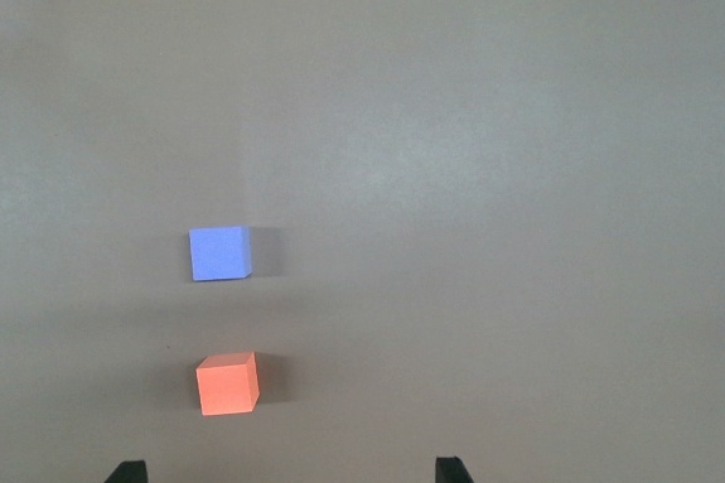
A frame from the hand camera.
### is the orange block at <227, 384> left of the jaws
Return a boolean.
true

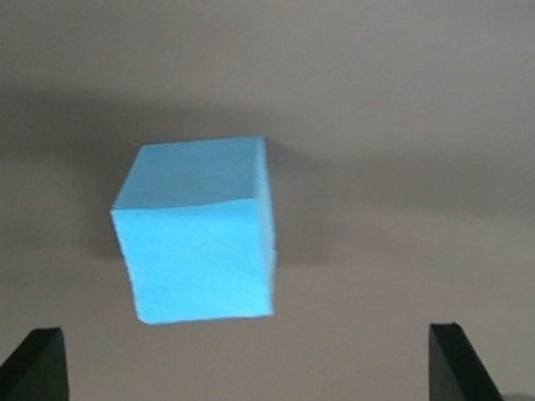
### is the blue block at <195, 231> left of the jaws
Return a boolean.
true

